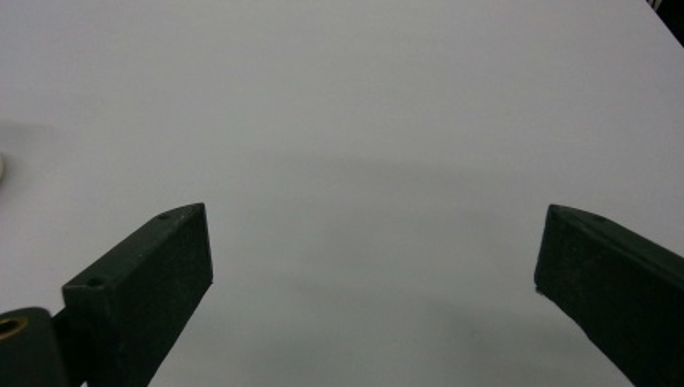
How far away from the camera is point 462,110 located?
0.614 ft

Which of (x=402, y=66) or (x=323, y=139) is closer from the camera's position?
(x=323, y=139)

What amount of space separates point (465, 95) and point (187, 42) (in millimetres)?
189

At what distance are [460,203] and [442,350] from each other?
0.201 feet

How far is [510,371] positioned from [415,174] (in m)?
0.084

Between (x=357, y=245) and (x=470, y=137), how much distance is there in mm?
84

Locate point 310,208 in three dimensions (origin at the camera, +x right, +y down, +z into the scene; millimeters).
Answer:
(-13, 7, 149)

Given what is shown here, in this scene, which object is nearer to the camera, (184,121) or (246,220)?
(246,220)

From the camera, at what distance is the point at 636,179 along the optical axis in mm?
154

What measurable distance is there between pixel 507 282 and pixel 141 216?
14.8 cm

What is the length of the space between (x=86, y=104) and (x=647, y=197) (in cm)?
28.7

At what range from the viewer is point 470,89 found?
19.9cm

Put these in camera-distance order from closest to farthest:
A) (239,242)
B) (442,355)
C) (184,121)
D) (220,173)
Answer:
(442,355)
(239,242)
(220,173)
(184,121)

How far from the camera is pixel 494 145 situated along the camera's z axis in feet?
0.556

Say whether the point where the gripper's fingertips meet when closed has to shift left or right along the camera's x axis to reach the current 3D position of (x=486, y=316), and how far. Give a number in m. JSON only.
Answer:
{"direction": "right", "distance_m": 0.040}

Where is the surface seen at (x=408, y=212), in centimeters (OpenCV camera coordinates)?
(2.8, 0.8, 14.6)

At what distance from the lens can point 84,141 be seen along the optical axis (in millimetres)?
180

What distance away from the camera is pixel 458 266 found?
0.130m

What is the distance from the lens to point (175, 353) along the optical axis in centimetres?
11.3

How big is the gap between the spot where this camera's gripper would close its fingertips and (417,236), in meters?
0.035

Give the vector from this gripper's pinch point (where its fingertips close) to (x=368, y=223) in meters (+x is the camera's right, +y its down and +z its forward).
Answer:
(0.002, 0.006, 0.031)

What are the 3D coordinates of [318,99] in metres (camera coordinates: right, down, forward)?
(-0.013, -0.053, 0.197)

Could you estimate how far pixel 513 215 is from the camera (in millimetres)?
144

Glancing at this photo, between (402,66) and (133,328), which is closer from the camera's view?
(133,328)

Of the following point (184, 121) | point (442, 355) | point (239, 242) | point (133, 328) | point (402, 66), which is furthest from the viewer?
point (402, 66)

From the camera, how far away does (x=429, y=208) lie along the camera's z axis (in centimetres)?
14.7

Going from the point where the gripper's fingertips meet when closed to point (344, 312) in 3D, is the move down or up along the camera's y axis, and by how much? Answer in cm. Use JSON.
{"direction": "down", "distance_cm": 3.4}
